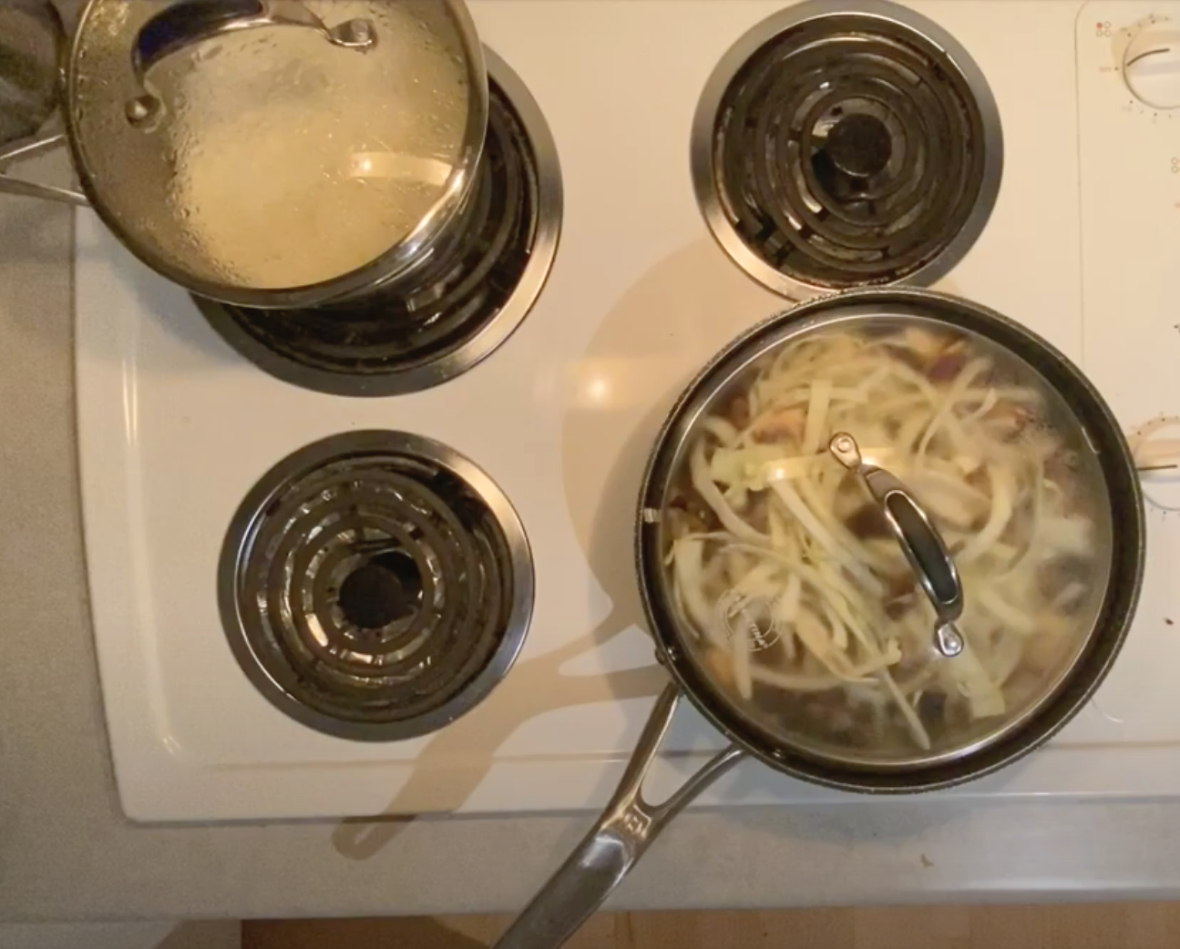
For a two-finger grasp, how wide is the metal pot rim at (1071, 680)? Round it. 29 cm
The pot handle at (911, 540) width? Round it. 2 cm
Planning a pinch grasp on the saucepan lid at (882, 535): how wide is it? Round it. 27 cm
